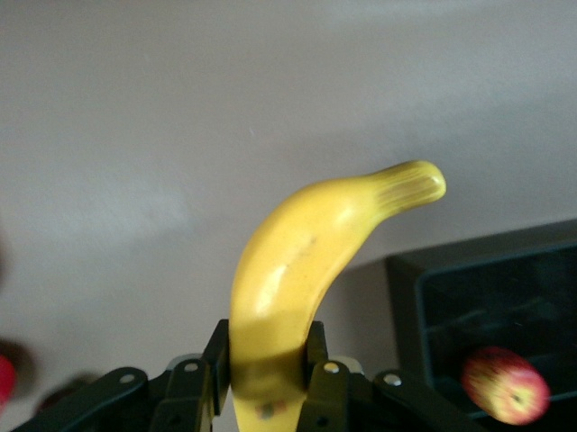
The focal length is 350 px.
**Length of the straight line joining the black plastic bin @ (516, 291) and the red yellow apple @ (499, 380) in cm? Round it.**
11cm

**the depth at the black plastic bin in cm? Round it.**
41cm

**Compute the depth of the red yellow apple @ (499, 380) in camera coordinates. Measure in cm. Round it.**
36cm

